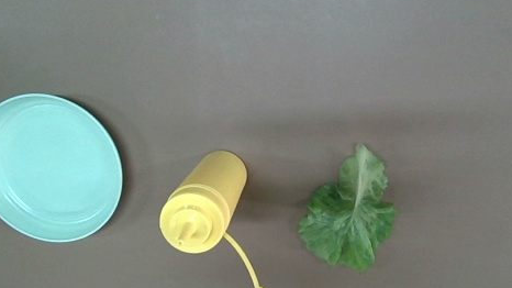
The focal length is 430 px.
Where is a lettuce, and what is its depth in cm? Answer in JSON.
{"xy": [349, 214], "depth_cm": 54.6}
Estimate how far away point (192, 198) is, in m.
0.39
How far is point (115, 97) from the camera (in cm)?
54.1
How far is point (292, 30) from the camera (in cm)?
51.0
